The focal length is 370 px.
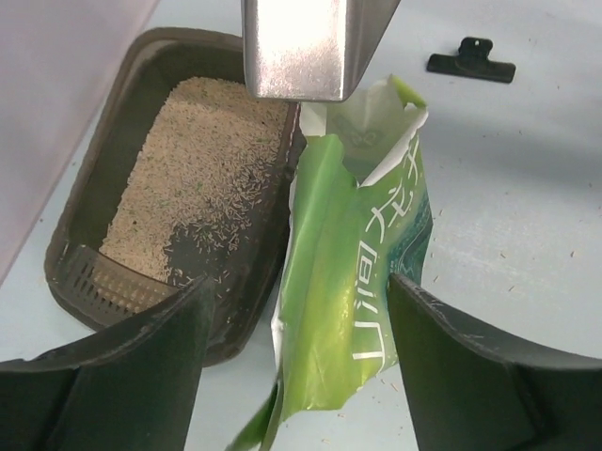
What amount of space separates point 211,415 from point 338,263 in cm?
31.7

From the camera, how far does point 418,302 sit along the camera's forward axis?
11.1 centimetres

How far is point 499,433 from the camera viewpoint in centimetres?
6.7

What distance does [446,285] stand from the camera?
1.322ft

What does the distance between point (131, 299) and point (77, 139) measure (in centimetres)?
29.2

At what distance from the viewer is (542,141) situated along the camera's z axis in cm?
41.8

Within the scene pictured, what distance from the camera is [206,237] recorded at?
45.5cm

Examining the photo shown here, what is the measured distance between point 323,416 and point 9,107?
50.7 centimetres

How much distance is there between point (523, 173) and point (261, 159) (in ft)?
1.011

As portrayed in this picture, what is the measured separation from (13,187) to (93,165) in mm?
143

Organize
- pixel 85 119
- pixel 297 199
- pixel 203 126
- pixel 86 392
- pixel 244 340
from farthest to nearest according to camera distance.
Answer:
pixel 85 119, pixel 203 126, pixel 244 340, pixel 297 199, pixel 86 392

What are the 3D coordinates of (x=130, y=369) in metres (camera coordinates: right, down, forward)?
(-0.037, 0.030, 0.078)

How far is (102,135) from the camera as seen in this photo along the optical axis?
0.417 meters

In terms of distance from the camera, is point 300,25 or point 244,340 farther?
point 244,340

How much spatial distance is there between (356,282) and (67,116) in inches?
19.52

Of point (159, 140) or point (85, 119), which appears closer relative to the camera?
point (159, 140)

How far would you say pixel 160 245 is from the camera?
1.514 ft

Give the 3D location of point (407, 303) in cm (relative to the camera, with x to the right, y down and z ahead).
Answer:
(3.4, 2.4, 12.0)

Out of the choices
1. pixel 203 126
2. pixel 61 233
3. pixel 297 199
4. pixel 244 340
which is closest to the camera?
pixel 297 199

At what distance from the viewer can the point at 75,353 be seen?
76mm

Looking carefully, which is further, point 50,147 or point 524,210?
point 50,147

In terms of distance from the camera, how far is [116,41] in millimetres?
531

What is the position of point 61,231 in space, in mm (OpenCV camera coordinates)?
(-268, 3, 402)
